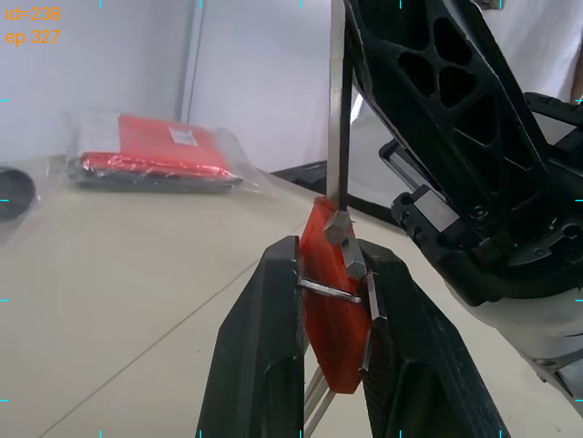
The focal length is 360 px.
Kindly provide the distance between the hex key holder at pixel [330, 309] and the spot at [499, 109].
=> roughly 5.6cm
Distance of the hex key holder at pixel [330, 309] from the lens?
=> About 7.9cm.
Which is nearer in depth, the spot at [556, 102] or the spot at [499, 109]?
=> That would be the spot at [499, 109].
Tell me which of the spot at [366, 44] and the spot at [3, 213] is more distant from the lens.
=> The spot at [3, 213] is farther.
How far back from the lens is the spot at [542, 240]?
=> That's 8.9cm.
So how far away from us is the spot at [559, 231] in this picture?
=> 8.6cm.
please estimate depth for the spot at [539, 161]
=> That's 8.0cm.
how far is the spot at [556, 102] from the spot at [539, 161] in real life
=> It's about 3.7cm.
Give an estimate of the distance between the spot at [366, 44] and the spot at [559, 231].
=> ~6.4cm
